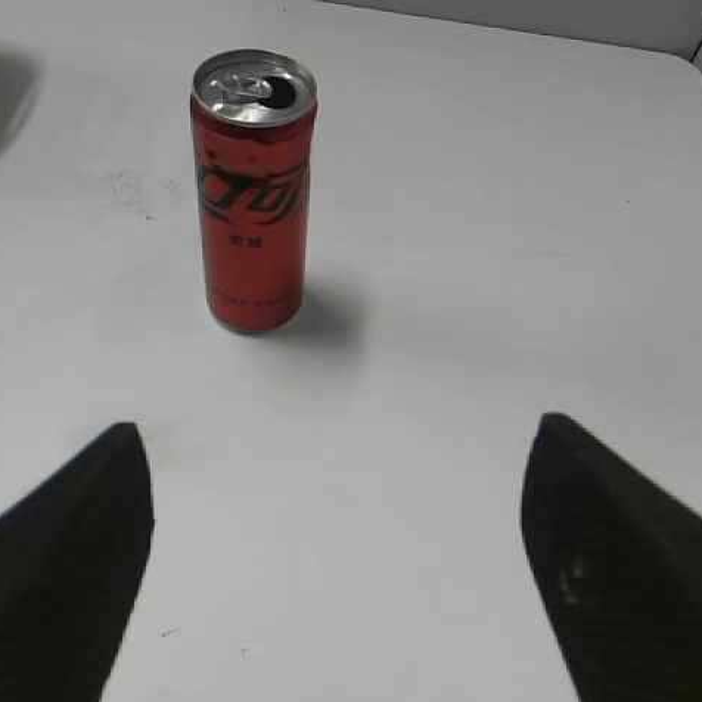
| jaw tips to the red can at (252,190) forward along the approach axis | 0.213 m |
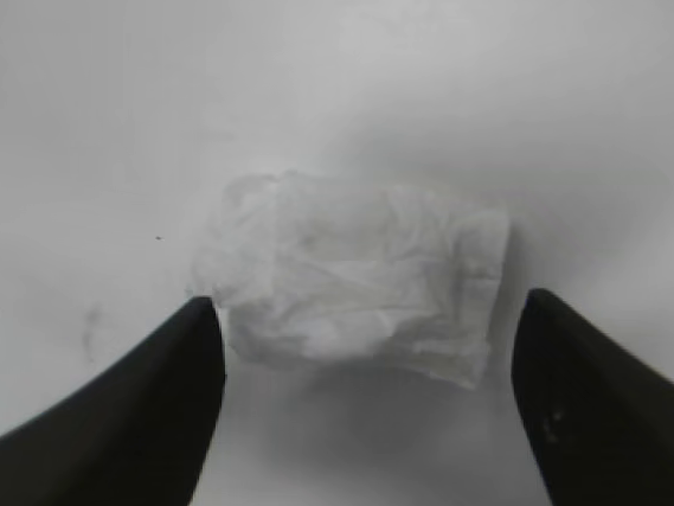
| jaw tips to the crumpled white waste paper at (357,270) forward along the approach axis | 0.015 m |
